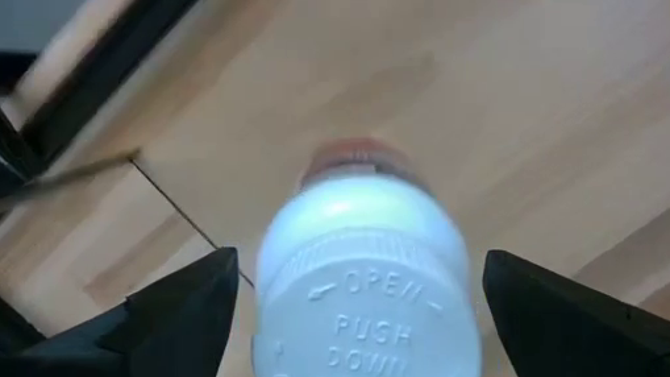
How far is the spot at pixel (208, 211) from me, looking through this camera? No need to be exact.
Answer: 26 cm
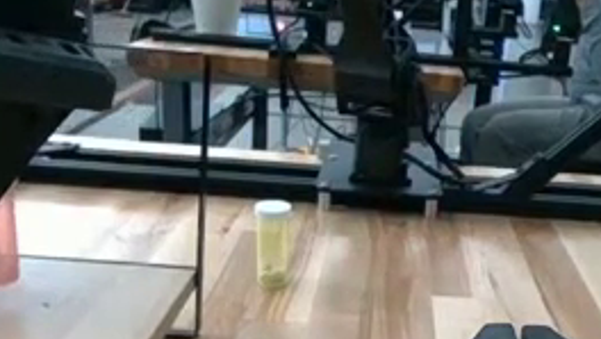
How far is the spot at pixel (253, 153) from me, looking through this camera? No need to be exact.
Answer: 87 cm
